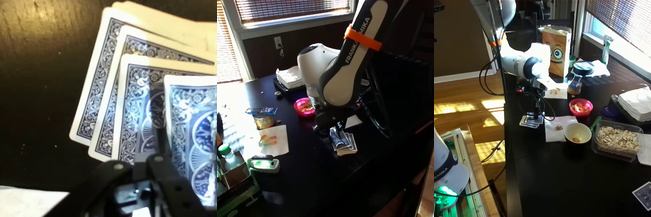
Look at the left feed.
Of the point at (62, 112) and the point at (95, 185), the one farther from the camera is the point at (62, 112).
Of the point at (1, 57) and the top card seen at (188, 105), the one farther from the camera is the point at (1, 57).
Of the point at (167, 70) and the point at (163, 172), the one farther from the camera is the point at (167, 70).
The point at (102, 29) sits 17.5 cm from the camera.
